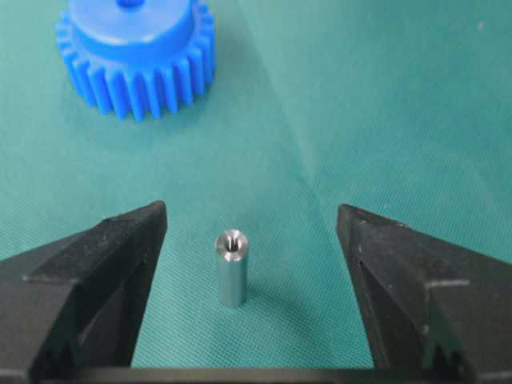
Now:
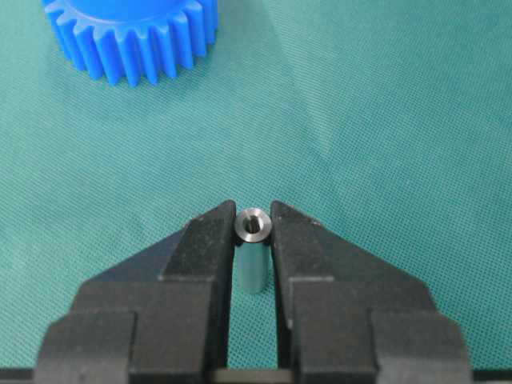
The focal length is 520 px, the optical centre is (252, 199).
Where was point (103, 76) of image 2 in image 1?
[112, 111]
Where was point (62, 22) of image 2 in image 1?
[77, 63]
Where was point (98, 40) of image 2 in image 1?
[108, 79]
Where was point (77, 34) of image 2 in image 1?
[90, 74]
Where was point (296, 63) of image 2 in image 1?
[286, 101]
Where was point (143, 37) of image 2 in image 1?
[149, 77]
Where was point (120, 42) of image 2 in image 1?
[128, 81]
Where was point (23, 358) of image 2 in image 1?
hidden
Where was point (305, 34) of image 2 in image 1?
[294, 75]
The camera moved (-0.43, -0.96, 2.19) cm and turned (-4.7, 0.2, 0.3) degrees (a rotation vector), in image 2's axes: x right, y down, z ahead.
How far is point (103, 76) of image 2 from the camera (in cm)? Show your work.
Same point in image 1: (112, 111)
Lens distortion: small
With the camera's turn undone = (112, 111) rotated by (4.7, -0.2, -0.3) degrees = (107, 67)
Disparity in y = 67 − 76 = -9 px, too small to triangulate
Depth by eye ≈ 24.4 cm
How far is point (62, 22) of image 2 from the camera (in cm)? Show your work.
Same point in image 1: (77, 63)
Lens distortion: small
With the camera's turn undone = (77, 63) rotated by (4.7, -0.2, -0.3) degrees = (70, 17)
Disparity in x = 70 − 62 = 8 px, too small to triangulate
Depth by eye ≈ 22.0 cm
